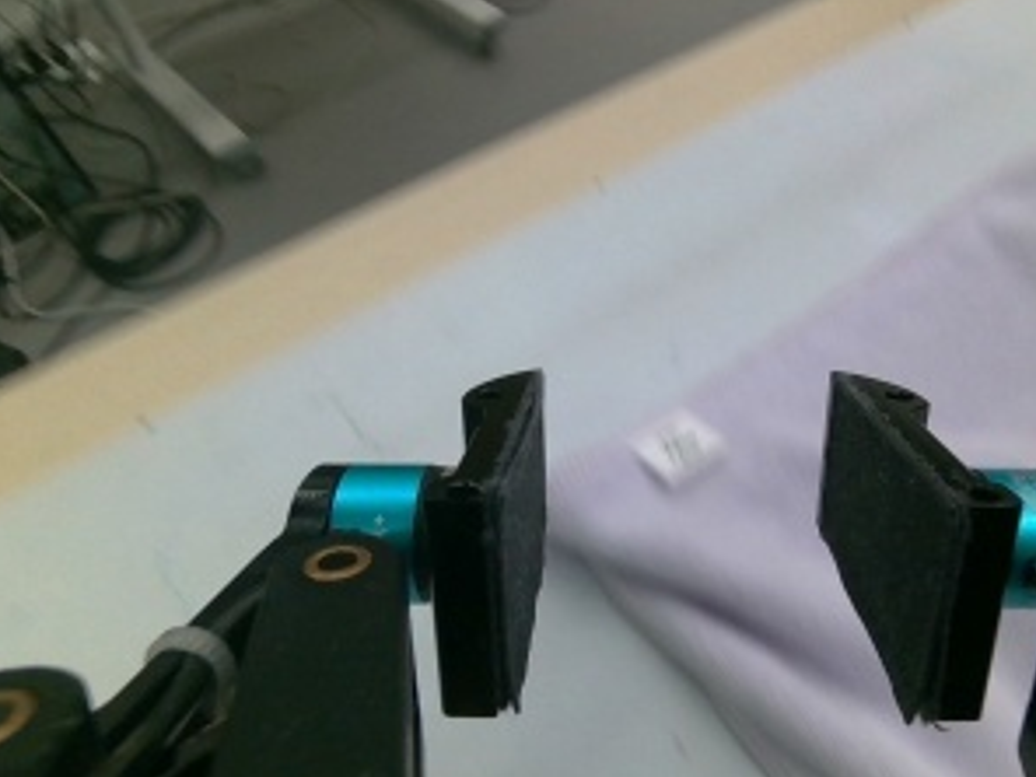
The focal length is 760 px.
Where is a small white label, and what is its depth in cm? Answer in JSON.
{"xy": [680, 446], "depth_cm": 25.0}
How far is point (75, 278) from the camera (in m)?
1.259
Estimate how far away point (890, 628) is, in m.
0.084
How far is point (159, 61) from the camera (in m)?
1.522
